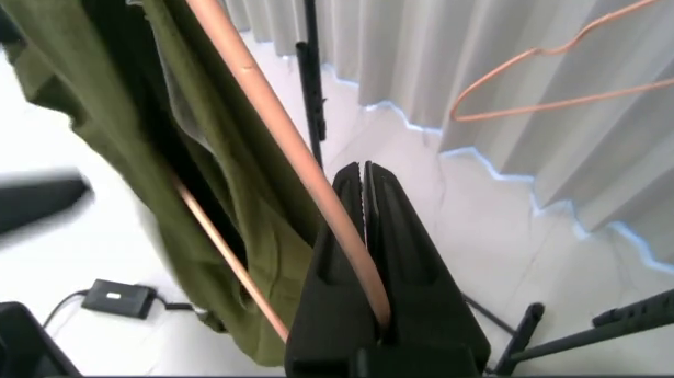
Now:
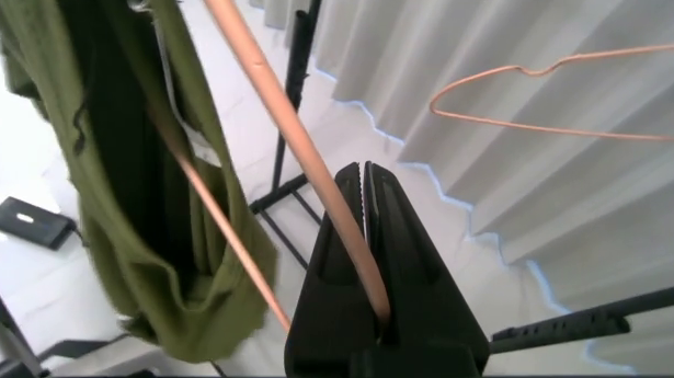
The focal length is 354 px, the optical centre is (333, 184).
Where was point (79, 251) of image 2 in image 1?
[164, 315]
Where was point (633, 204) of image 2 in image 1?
out of view
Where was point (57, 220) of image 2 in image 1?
[139, 291]
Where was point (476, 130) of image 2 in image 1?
[515, 100]
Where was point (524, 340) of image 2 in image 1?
[632, 322]
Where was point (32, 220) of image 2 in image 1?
[119, 296]
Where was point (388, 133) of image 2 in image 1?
[423, 125]
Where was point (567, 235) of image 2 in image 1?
[652, 185]
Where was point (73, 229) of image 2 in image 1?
[154, 296]
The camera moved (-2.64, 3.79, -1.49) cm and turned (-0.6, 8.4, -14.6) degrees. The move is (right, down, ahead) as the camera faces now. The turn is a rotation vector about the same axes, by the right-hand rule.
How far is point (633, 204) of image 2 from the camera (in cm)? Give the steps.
In image 1: out of view, so can't triangulate
Depth: about 93.3 cm
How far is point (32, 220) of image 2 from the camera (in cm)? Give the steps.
In image 1: (119, 296)
Lens distortion: too large to triangulate
Depth: about 105.4 cm
